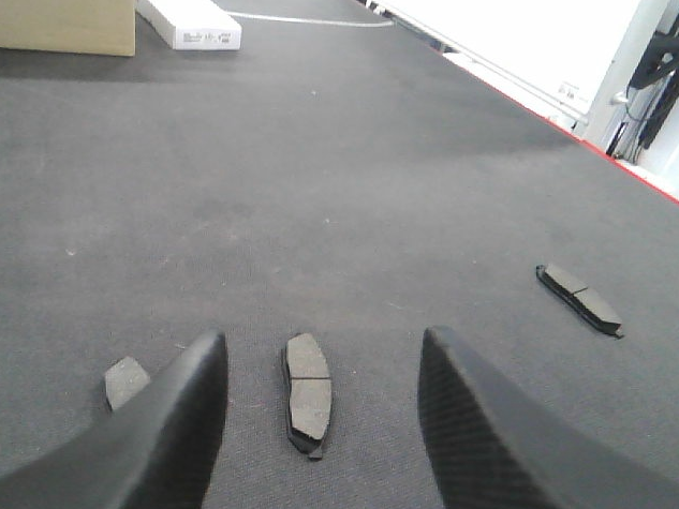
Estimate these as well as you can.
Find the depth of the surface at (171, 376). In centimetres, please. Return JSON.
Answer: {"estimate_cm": 10}
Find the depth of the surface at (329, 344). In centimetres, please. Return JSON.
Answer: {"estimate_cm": 48}
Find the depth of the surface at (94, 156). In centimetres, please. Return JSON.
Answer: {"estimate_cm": 64}
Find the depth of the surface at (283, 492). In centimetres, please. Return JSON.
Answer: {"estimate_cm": 37}
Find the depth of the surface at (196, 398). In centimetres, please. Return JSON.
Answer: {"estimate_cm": 10}
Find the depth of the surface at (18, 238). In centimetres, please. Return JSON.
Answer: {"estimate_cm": 50}
